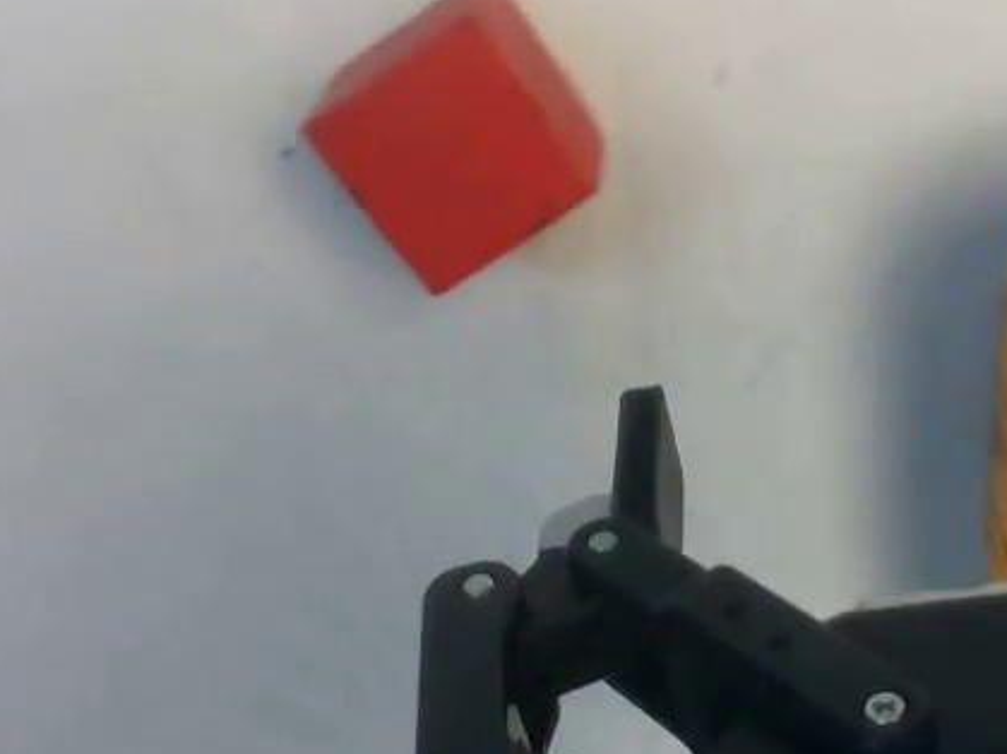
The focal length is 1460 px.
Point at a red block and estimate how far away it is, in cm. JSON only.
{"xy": [457, 133], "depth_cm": 33.2}
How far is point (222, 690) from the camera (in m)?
0.475
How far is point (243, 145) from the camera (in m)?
0.382
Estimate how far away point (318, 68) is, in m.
0.372
